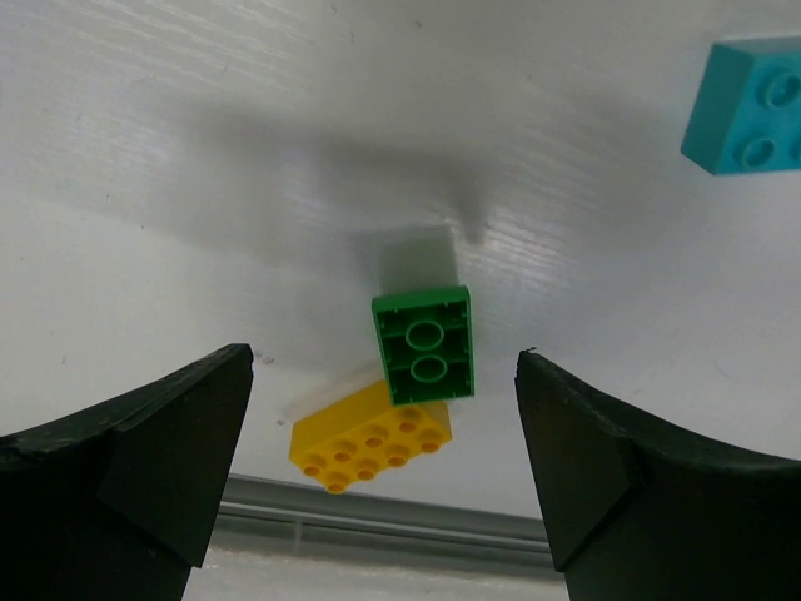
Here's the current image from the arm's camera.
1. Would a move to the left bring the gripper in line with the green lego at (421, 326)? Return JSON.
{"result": false}
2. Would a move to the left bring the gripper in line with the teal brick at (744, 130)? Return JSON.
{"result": false}
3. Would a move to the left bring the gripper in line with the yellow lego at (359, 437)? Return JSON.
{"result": true}
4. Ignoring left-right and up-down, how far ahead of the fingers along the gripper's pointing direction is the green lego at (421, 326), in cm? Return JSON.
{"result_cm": 2.0}
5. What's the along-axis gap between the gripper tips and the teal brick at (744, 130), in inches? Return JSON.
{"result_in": 1.5}
